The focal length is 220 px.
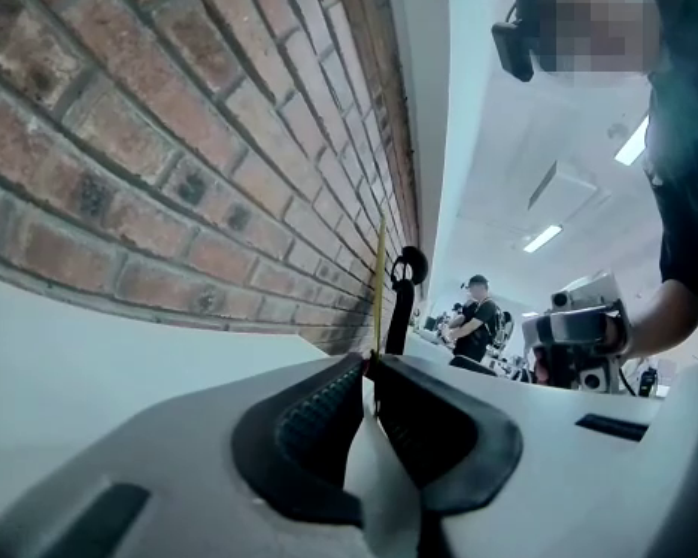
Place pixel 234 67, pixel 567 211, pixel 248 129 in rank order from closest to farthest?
pixel 234 67 → pixel 248 129 → pixel 567 211

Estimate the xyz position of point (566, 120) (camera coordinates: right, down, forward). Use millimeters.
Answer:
(2177, -1535, 1299)

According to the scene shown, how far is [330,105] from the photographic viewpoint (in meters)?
0.33

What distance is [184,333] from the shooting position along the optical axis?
274 mm

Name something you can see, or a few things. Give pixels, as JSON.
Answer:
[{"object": "yellow spoon handle", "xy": [379, 278]}]

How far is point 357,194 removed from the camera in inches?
21.49

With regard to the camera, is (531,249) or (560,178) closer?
(560,178)

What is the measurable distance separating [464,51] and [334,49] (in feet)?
1.52

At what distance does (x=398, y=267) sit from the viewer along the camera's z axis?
99.7cm

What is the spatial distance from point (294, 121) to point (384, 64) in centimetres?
32.1

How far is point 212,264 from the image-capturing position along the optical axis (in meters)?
0.28

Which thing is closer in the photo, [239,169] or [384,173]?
[239,169]

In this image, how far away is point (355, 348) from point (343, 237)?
2.377 feet

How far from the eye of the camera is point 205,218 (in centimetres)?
24.4

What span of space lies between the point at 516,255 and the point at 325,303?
5.05m

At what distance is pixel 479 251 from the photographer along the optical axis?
14.903 ft

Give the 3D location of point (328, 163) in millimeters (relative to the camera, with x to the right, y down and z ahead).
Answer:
(-43, -222, 399)

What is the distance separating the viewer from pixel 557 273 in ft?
12.03
